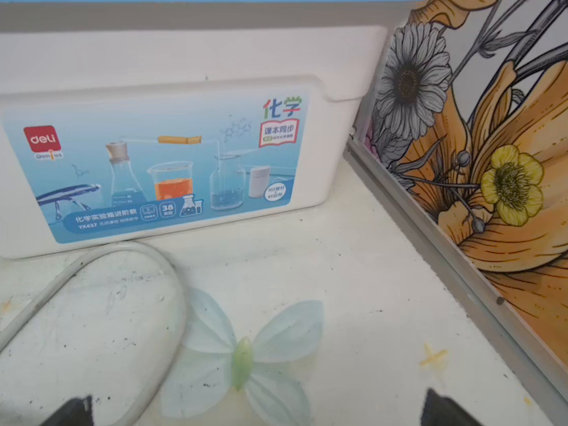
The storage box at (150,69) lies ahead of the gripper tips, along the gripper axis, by 13.3 centimetres.
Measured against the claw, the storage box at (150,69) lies left.
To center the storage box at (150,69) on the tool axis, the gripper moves 6.0 centimetres left and 7.1 centimetres up.
